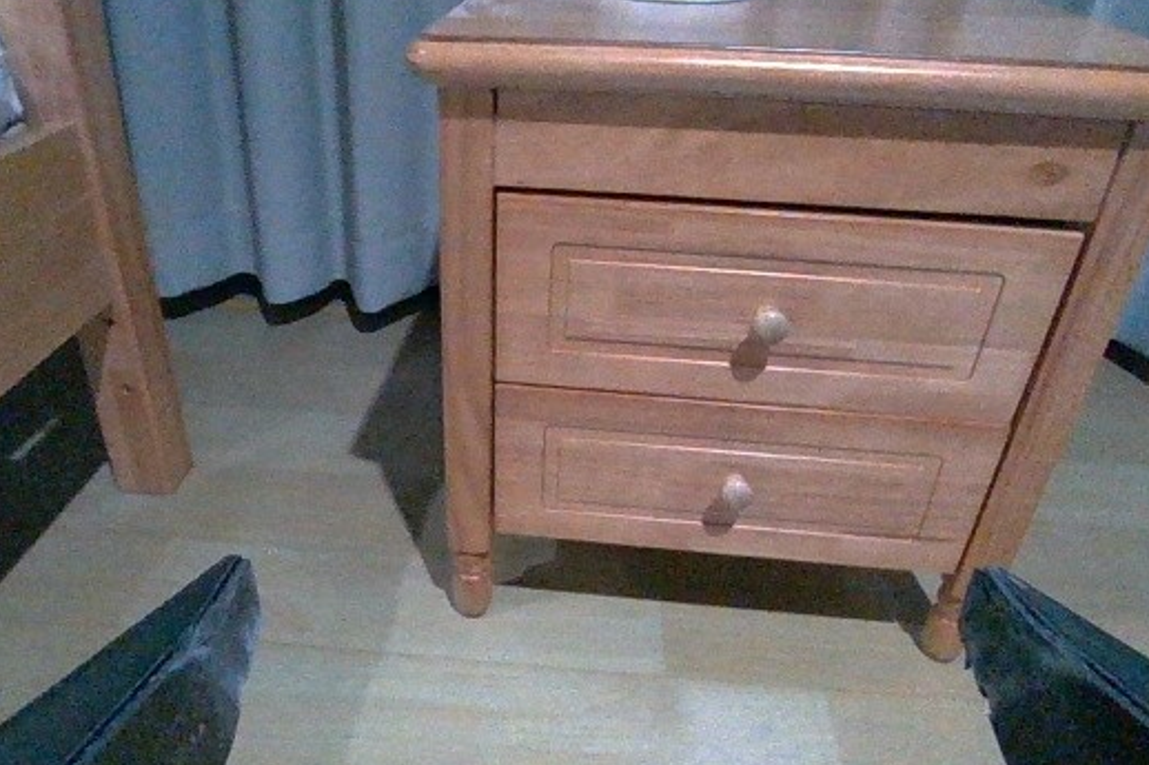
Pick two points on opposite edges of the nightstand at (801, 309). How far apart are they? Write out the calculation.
True size ≈ 40.8 cm
Edge pixels: (441, 276), (1108, 338)
Size in the image = sqrt((1108 - 441)^2 + (338 - 276)^2) = 670 px
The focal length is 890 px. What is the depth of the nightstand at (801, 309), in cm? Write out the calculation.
Depth = focal length * true size / size in the image = 890 * 40.8 / 670 = 54.2 cm
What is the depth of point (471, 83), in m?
0.49
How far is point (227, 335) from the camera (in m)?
1.24
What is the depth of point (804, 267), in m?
0.53
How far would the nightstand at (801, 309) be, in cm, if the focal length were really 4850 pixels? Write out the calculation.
Depth = focal length * true size / size in the image = 4850 * 40.8 / 670 = 295.3 cm
